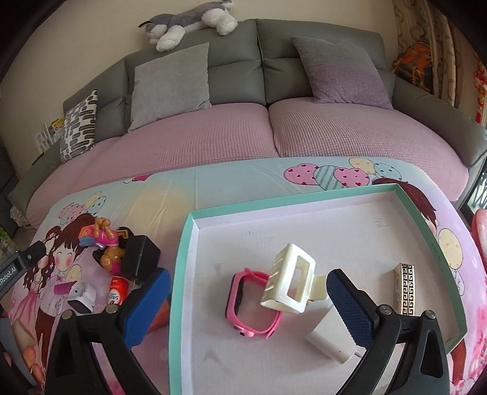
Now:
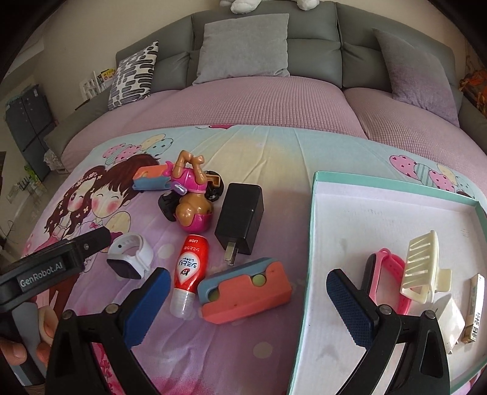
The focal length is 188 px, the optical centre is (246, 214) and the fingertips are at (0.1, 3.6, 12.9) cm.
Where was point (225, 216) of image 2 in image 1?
[126, 261]
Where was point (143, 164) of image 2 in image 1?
[85, 223]
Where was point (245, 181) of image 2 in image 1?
[149, 229]
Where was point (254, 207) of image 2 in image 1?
[141, 252]
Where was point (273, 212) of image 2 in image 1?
[166, 250]
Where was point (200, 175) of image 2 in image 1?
[110, 234]
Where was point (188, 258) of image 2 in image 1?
[112, 293]
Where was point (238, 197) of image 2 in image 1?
[132, 246]
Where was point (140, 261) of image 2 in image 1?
[87, 300]
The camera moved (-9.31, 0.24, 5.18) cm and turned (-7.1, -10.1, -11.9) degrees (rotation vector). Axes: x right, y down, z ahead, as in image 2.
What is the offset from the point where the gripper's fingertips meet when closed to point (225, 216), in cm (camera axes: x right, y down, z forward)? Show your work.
Match in image 1: (126, 261)
Lens distortion: too large to triangulate
Estimated depth ≈ 14.9 cm
Right of the camera = (x - centre x) * depth / focal length = (225 - 246) * 14.9 / 188 = -1.7 cm
Down from the camera = (y - centre y) * depth / focal length = (216 - 214) * 14.9 / 188 = 0.2 cm
From the fingertips = (right, down, depth) - fingertips = (-1.7, 0.2, 14.9) - (0.1, 3.6, 12.9) = (-1.8, -3.4, 2.0) cm
Between the fingers? no
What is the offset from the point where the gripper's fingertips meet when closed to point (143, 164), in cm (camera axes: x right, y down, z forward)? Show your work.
Match in image 1: (85, 223)
Lens distortion: too large to triangulate
Estimated depth ≈ 27.8 cm
Right of the camera ≈ -17.8 cm
Down from the camera ≈ -8.7 cm
From the fingertips = (right, down, depth) - fingertips = (-17.8, -8.7, 27.8) - (0.1, 3.6, 12.9) = (-17.9, -12.3, 14.9) cm
Between the fingers? no
